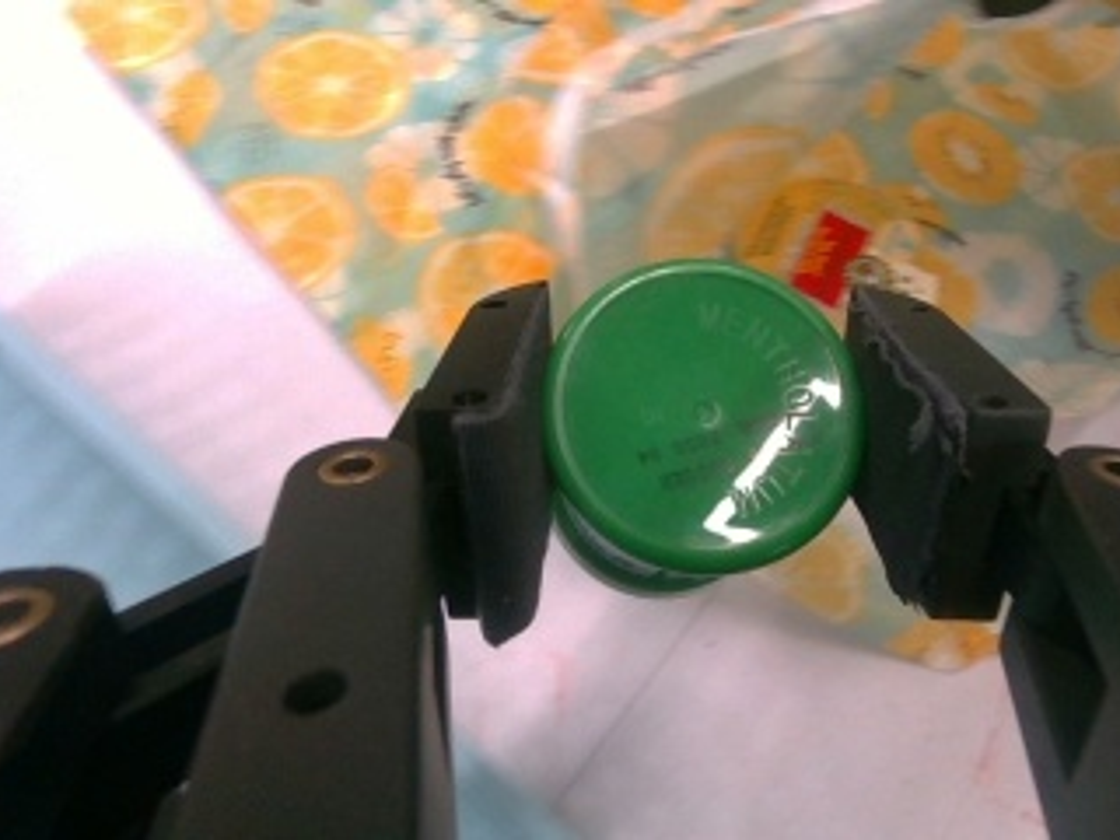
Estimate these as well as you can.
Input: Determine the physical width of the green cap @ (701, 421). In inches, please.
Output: It's about 1.4 inches across.
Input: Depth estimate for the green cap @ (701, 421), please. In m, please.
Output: The green cap @ (701, 421) sits about 0.084 metres away.
